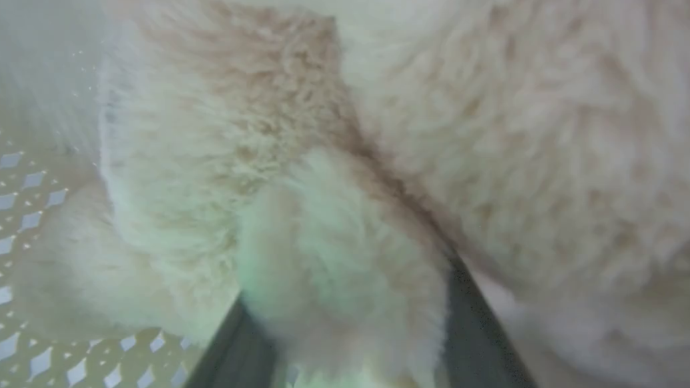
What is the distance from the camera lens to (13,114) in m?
0.145

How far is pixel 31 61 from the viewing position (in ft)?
0.488

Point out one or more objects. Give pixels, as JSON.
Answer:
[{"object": "plush laundry", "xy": [548, 145]}]

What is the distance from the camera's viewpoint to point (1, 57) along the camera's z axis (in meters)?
0.142

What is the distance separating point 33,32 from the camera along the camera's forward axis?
14.4 cm

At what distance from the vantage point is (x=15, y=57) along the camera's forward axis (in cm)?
14.5
